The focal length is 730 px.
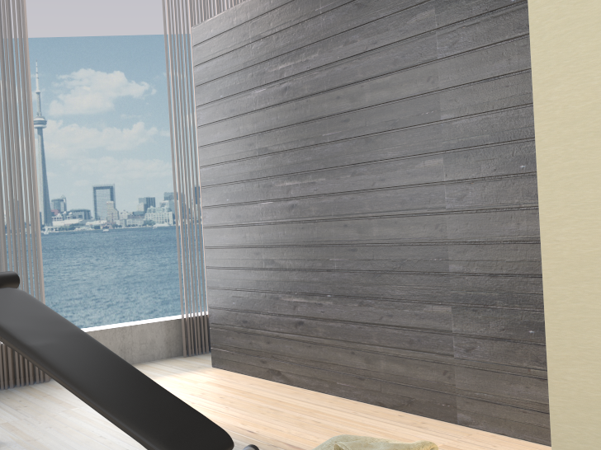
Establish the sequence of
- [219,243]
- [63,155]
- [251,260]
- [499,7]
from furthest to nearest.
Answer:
[63,155] > [219,243] > [251,260] > [499,7]

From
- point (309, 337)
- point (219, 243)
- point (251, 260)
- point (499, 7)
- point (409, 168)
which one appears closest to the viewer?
point (499, 7)

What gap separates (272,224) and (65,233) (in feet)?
100

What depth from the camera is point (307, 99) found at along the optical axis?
3719 mm

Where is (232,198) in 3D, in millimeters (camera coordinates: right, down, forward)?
(-402, -158, 4322)

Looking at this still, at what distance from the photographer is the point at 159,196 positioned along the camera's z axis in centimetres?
3330

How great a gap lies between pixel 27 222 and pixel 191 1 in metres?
1.93

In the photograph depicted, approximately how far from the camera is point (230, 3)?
210 inches

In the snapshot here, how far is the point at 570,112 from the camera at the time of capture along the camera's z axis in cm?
160

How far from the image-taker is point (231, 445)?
2580 millimetres

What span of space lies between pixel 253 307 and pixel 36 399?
4.22 ft

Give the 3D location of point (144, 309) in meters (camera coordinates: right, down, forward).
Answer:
(-7.08, 3.85, 33.19)

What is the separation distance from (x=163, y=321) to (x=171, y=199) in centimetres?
2885

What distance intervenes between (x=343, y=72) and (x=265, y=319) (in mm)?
1457

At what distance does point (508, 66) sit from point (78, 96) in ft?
106

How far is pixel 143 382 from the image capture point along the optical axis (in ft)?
8.89

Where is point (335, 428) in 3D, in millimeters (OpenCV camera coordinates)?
(149, 863, 3091)

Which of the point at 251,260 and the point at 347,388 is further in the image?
the point at 251,260

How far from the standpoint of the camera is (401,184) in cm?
323

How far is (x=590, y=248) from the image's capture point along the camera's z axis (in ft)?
5.18

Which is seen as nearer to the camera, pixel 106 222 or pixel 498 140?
pixel 498 140

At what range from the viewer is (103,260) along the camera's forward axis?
32941mm

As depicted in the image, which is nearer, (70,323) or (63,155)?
(70,323)
